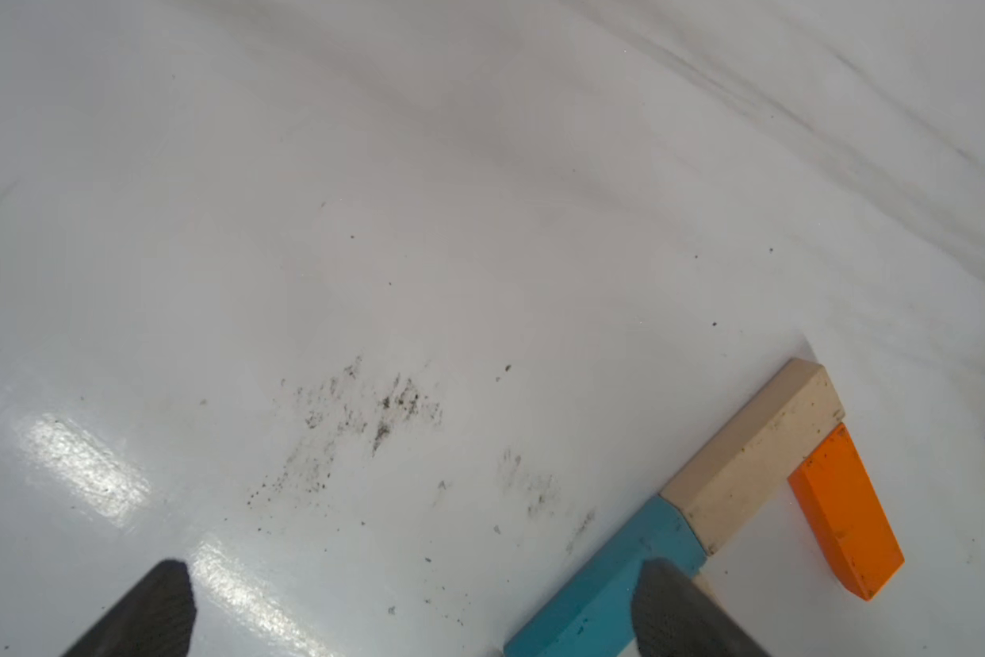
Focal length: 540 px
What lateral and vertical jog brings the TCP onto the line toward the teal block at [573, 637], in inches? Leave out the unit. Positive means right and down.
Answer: (2.5, 4.8)
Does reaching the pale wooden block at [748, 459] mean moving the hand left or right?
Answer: right
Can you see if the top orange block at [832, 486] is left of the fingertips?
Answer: no
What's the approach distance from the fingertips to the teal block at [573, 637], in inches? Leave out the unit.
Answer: 2.7
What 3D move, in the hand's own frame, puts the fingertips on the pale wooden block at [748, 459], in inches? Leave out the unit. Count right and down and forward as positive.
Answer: (5.5, 2.9, 4.3)
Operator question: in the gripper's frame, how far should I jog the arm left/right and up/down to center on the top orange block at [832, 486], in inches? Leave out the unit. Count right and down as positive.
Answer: (7.5, 3.8)
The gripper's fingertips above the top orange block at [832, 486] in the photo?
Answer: no
